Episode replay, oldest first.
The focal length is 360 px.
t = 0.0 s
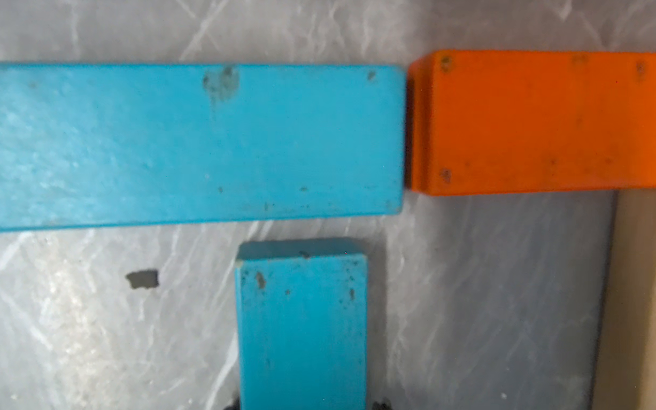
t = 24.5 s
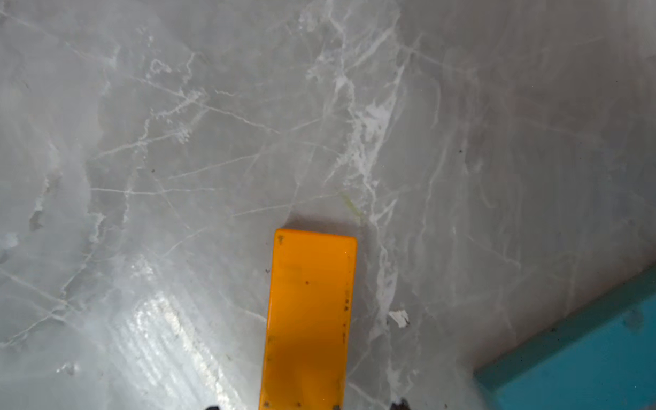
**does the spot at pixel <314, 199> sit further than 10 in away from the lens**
No.

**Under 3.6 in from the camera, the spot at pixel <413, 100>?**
No.

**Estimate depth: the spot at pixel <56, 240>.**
About 5.1 in.

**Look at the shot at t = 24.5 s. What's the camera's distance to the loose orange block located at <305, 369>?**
About 4.7 in.

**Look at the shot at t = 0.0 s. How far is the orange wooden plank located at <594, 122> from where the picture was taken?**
About 3.4 in.

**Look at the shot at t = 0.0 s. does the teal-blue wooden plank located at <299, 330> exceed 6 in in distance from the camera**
No.

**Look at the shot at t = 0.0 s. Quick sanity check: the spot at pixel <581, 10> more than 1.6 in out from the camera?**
Yes.

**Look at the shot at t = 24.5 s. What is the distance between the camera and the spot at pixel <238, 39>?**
About 5.4 in.

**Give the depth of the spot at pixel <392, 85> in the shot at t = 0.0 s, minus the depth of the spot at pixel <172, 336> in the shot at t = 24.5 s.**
-2.1 in.

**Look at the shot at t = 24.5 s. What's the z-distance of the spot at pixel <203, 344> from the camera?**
About 5.2 in.

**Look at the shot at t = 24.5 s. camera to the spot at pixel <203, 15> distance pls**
About 5.4 in.

